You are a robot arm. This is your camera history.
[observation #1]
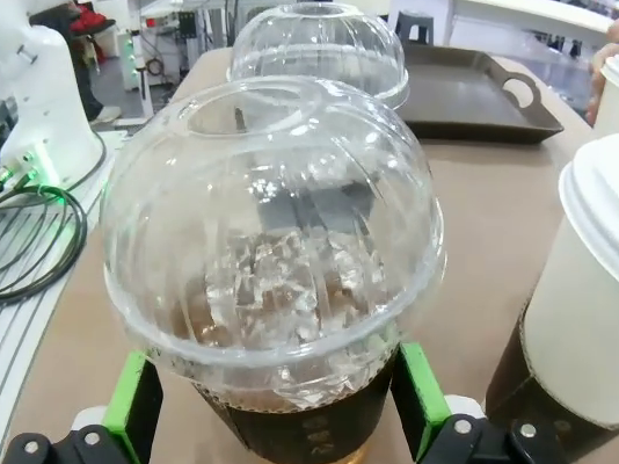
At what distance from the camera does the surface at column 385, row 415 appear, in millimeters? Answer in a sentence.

Measured from the camera, the surface at column 385, row 415 is 213 millimetres away.

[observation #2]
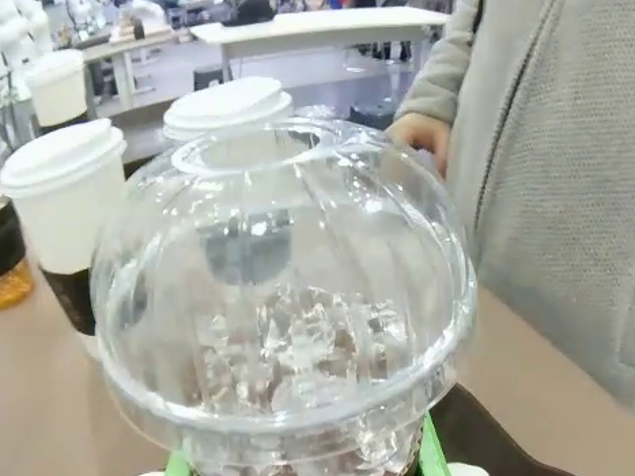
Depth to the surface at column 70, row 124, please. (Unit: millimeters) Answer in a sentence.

From where the picture was taken, the surface at column 70, row 124 is about 625 millimetres away.

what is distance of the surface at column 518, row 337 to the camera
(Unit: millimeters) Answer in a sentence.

The image puts the surface at column 518, row 337 at a depth of 339 millimetres.

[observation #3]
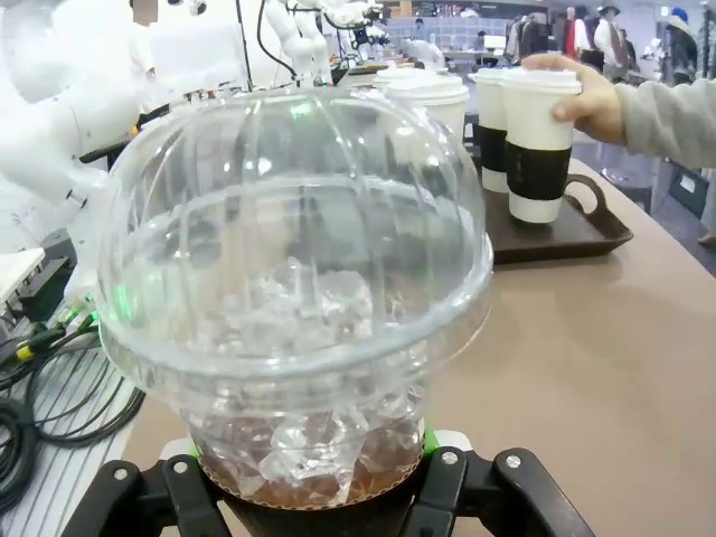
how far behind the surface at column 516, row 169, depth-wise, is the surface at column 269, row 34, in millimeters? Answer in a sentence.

From the viewpoint, the surface at column 269, row 34 is farther than the surface at column 516, row 169 by approximately 1643 millimetres.

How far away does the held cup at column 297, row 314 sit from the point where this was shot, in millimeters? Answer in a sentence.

The camera is separated from the held cup at column 297, row 314 by 78 millimetres.

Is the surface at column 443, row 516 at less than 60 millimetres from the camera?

no

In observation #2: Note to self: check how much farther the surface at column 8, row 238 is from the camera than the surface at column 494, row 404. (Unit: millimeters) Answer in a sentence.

Behind the surface at column 494, row 404, at a greater camera distance, sits the surface at column 8, row 238, by 110 millimetres.

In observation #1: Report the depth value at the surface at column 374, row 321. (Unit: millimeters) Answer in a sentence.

The camera is separated from the surface at column 374, row 321 by 80 millimetres.

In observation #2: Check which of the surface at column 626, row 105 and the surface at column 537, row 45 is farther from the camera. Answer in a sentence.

As for the surface at column 626, row 105 and the surface at column 537, row 45, the farther away is the surface at column 537, row 45.

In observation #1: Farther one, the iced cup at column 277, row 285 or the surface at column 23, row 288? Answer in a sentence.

Of the pair the iced cup at column 277, row 285 and the surface at column 23, row 288, the one farther out is the surface at column 23, row 288.

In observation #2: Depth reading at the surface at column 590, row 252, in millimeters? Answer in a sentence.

From the lens, the surface at column 590, row 252 is about 321 millimetres away.

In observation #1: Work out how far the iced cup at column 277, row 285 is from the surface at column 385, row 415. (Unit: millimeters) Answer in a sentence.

The estimated distance from the surface at column 385, row 415 to the iced cup at column 277, row 285 is 171 millimetres.

